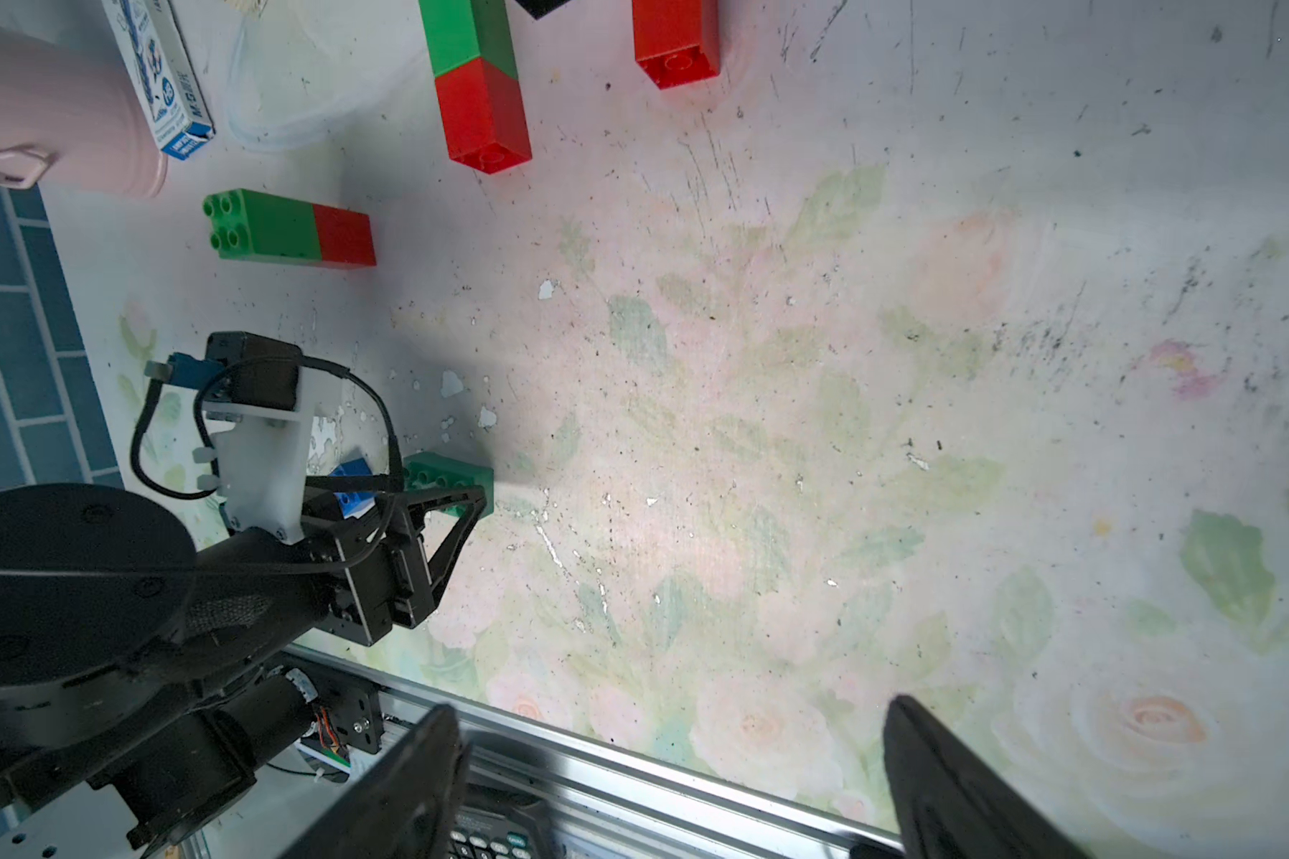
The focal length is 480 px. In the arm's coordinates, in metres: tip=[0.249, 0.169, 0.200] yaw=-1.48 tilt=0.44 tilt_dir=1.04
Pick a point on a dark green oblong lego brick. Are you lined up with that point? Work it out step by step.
Dark green oblong lego brick: at (479, 29)
Going straight down, the gripper lands at: (789, 467)
Offset right in the image ≈ -0.163 m
Offset up in the image ≈ 0.212 m
Image right, in the arm's axes = (cos(yaw), sin(yaw)) = (cos(-1.48), sin(-1.48)) = (0.091, -0.996)
Image up, in the arm's axes = (-sin(yaw), cos(yaw)) = (0.996, 0.091)
Move = offset right × image right + offset up × image up = -0.163 × (0.091, -0.996) + 0.212 × (0.996, 0.091) = (0.196, 0.182) m
Goal = tip + move = (0.249, 0.169) + (0.196, 0.182) = (0.445, 0.351) m
Distance to move = √(0.196² + 0.182²) = 0.267 m
Lined up (within 0.02 m)? 0.267 ≥ 0.02, so no
